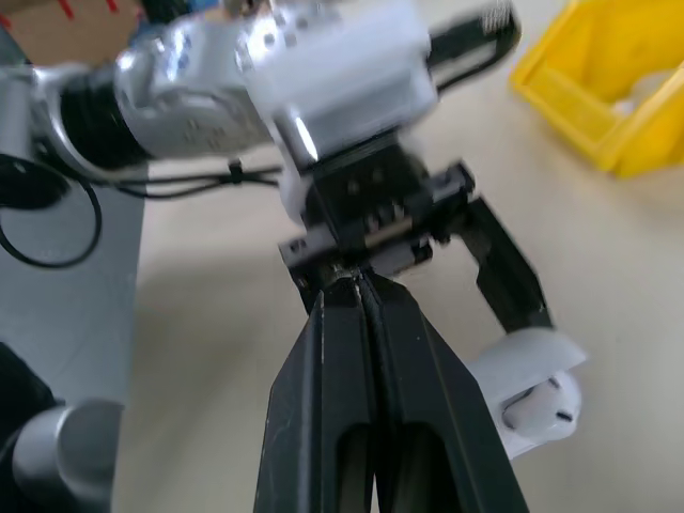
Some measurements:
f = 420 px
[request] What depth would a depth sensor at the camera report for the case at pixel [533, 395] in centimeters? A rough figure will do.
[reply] 12 centimetres.
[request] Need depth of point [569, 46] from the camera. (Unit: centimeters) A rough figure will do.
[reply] 32 centimetres.
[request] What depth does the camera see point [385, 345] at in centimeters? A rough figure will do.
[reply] 7 centimetres.
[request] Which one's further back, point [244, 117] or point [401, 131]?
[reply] Point [244, 117].
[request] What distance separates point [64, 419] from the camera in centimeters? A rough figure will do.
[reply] 32 centimetres.
